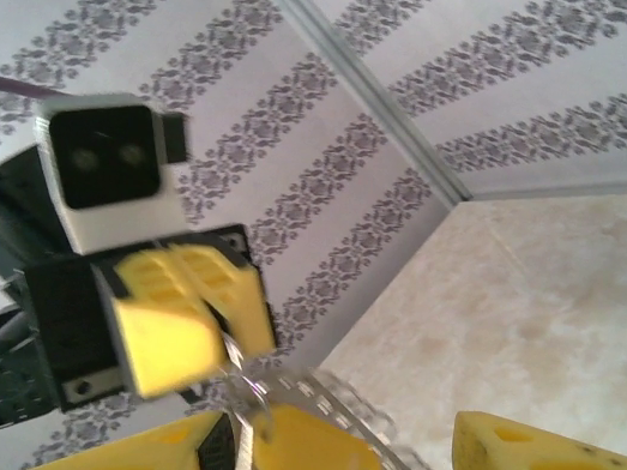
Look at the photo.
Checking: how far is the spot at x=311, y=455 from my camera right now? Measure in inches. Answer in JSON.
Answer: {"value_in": 5.5}
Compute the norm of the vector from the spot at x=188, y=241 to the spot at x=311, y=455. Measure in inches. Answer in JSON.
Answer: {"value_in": 4.2}
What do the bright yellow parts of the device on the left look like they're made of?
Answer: Plastic, by the look of it
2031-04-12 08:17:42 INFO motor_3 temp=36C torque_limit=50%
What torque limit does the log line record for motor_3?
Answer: The torque limit recorded for motor_3 is 50%.
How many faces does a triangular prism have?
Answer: A triangular prism has five faces.
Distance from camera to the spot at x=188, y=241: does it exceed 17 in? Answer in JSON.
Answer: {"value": false}
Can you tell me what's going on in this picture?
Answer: A blurry black, white and yellow robotic device is seen close up at the left, beside a pale mottled surface and walls with patterned stripes.
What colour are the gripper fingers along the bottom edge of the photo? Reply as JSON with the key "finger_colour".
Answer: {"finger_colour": "yellow"}
